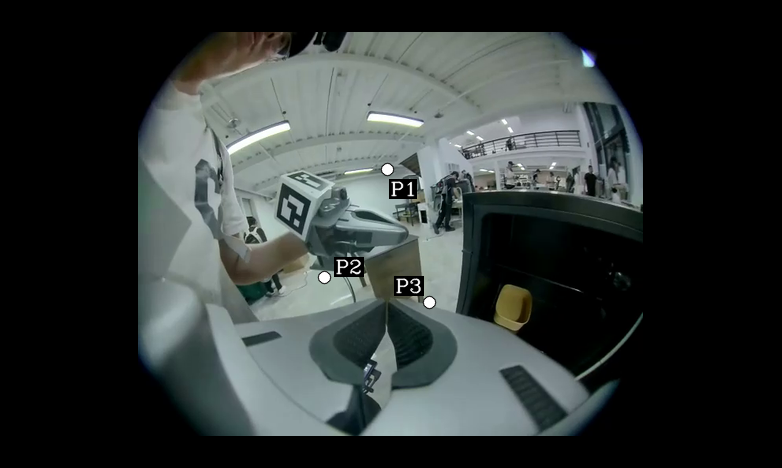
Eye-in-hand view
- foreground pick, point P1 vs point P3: point P3
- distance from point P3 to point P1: 5.00 m
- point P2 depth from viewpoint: 2.19 m
